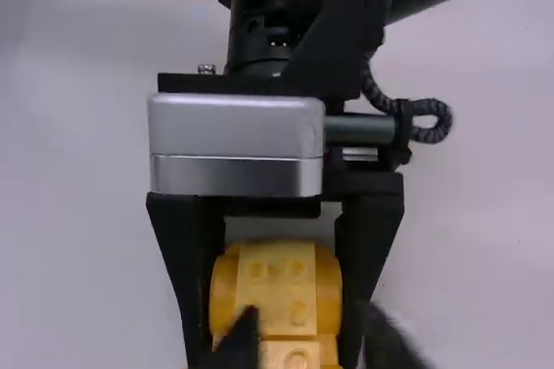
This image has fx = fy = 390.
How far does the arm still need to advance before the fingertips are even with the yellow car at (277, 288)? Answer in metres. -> 0.048
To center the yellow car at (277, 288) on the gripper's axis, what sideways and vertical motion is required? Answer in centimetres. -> left: 1.3, down: 3.1
